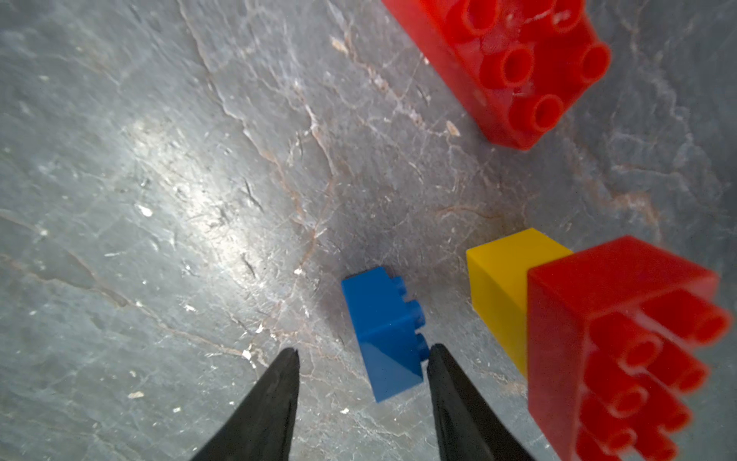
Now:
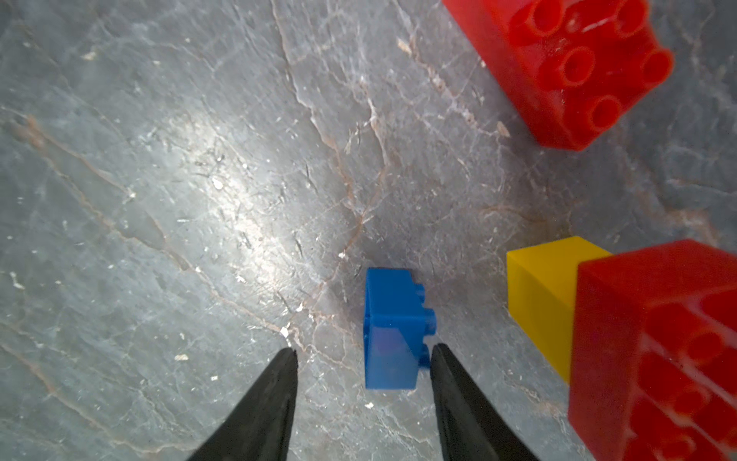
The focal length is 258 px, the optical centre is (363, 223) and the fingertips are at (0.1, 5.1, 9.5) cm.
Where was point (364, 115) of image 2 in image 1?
[304, 124]
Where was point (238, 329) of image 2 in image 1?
[195, 358]
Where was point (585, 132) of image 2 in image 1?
[530, 132]
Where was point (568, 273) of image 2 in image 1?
[520, 276]
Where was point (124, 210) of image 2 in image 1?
[36, 250]
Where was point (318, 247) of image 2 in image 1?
[272, 267]
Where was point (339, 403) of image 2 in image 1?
[313, 413]
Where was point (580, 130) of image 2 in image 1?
[525, 130]
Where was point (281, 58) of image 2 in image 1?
[199, 65]
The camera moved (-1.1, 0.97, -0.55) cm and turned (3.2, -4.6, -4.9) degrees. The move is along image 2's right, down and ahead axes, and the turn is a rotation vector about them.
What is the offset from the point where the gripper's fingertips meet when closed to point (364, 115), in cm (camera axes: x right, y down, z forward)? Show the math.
Same point in image 1: (304, 124)
Lens distortion: small
With the camera's turn undone = (304, 124) rotated by (-3.2, 4.6, 4.9) degrees = (334, 138)
Disparity in x = 334 − 364 = -30 px
Pixels from centre = 334 − 363 = -29 px
Depth = (focal length × move right − pixels from centre × move ahead) ÷ disparity = (258 × (-1.1) − (-29) × (-0.55)) ÷ (-30) = (-283.8 − 15.95) ÷ (-30) = -299.75 ÷ (-30) = 10.0 cm
Right of the camera ≈ 0.1 cm
Down from the camera ≈ -3.9 cm
Offset = (right, down, depth) − fingertips = (0.1, -3.9, 10.0) − (0.1, 5.1, 9.5) = (0.0, -9.0, 0.5) cm
Would closing now pinch that exact spot? no
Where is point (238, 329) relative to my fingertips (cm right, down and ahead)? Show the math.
Same point in image 1: (195, 358)
Lens distortion: small
With the camera's turn undone = (195, 358) rotated by (-3.2, 4.6, 4.9) degrees = (208, 356)
Disparity in x = 208 − 238 = -30 px
Pixels from centre = 208 − 363 = -155 px
Depth = (focal length × move right − pixels from centre × move ahead) ÷ disparity = (258 × (-1.1) − (-155) × (-0.55)) ÷ (-30) = (-283.8 − 85.25) ÷ (-30) = -369.05 ÷ (-30) = 12.3 cm
Right of the camera ≈ -6.0 cm
Down from the camera ≈ 4.7 cm
Offset = (right, down, depth) − fingertips = (-6.0, 4.7, 12.3) − (0.1, 5.1, 9.5) = (-6.1, -0.4, 2.8) cm
Would closing now pinch that exact spot? no
